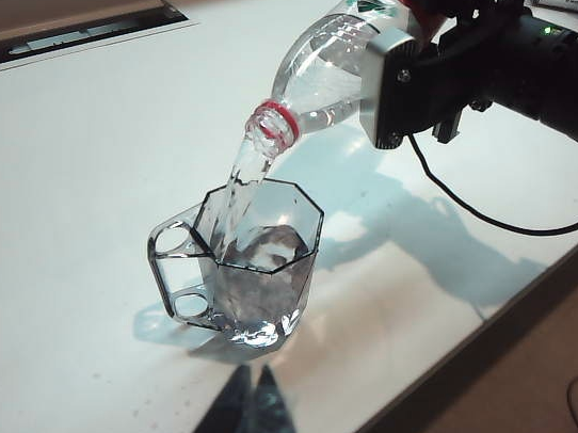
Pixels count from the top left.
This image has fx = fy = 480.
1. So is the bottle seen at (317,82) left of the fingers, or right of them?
I'm going with right.
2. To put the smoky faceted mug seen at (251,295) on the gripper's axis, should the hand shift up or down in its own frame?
The gripper should go down.
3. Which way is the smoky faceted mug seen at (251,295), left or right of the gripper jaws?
Going by the photo, left.
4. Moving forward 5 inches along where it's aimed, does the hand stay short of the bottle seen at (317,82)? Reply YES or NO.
YES.
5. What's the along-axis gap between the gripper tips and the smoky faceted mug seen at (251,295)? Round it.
The smoky faceted mug seen at (251,295): 16 centimetres.
